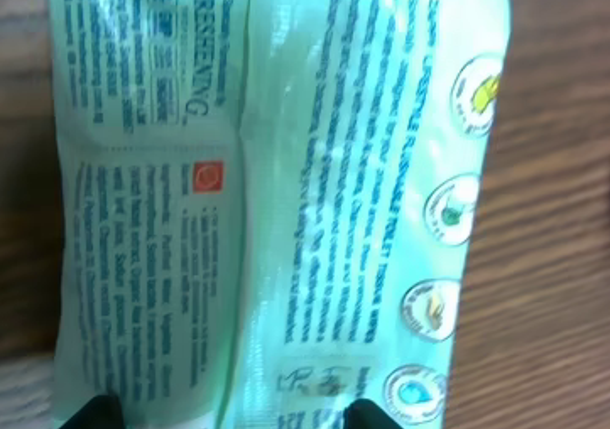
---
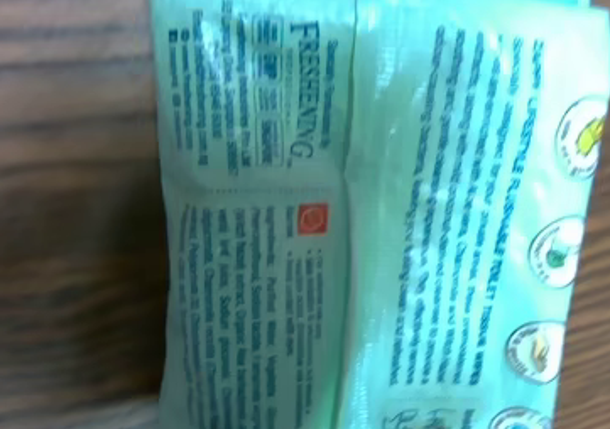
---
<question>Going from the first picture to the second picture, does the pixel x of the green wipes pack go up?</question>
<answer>Yes.</answer>
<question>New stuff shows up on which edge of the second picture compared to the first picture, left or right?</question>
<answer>Left.</answer>
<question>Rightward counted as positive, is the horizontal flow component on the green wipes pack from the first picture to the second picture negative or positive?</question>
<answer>Positive.</answer>
